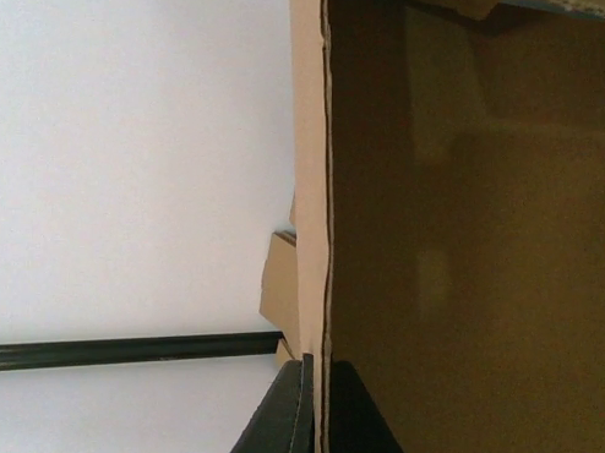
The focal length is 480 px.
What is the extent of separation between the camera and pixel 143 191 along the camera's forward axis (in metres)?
0.678

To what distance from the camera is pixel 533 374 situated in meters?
0.160

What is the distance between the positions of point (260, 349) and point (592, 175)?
0.752 metres

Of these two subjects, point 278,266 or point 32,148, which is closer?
point 32,148

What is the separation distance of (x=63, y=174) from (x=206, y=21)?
275 millimetres

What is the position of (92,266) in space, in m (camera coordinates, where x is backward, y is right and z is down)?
(-0.728, -0.314, 0.059)

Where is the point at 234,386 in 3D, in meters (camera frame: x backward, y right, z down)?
(-0.816, -0.114, 0.268)

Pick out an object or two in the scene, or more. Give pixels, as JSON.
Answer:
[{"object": "panel", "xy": [309, 164]}]

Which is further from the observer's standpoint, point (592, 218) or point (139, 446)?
point (139, 446)

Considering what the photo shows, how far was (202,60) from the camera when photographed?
1.956 feet

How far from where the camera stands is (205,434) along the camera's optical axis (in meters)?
0.737

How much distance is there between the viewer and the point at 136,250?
73.0 centimetres

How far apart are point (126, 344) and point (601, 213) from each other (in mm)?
782

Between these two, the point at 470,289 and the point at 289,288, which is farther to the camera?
the point at 289,288

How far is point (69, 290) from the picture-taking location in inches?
29.24

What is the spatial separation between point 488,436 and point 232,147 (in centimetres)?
57.0

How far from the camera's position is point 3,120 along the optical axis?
585 mm

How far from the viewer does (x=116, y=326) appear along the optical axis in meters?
0.802
